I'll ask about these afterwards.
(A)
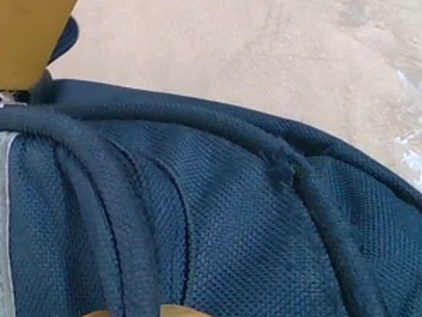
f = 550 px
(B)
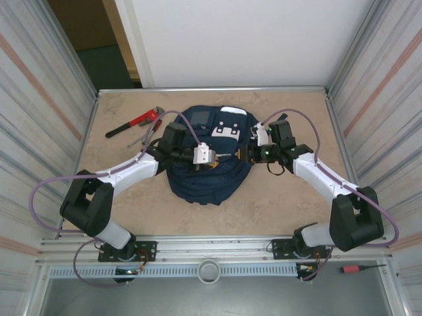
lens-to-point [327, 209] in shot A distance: 5 inches
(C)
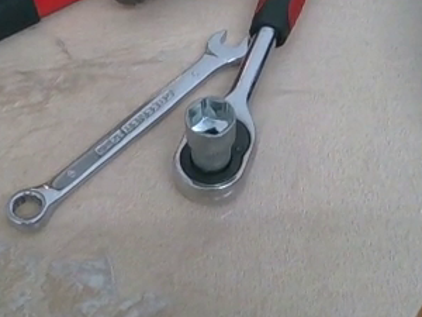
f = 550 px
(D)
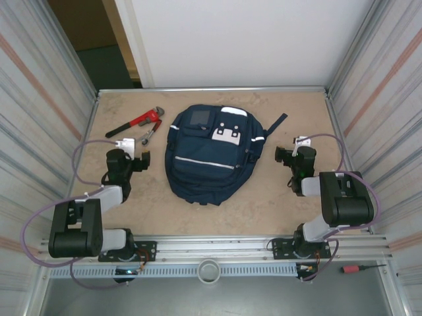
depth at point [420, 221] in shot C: 8 inches
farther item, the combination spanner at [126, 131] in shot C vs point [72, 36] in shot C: point [72, 36] in shot C
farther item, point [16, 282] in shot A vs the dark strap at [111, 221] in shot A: point [16, 282] in shot A
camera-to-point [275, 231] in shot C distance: 8 inches
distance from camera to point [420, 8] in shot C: 10 inches
